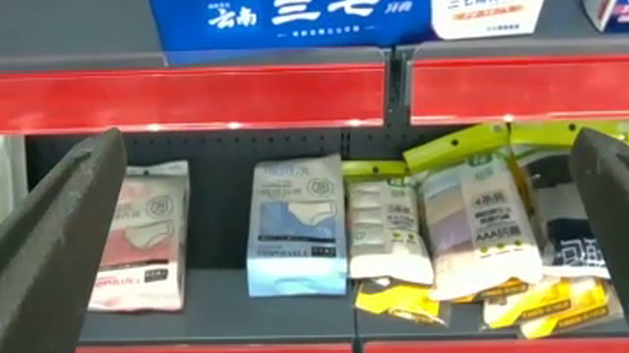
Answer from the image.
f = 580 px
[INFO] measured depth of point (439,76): 32.7 cm
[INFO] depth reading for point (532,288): 62.4 cm
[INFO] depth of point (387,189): 72.9 cm
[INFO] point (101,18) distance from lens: 35.5 cm
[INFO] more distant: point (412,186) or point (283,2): point (412,186)
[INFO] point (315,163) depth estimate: 75.1 cm
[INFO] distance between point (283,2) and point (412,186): 48.1 cm
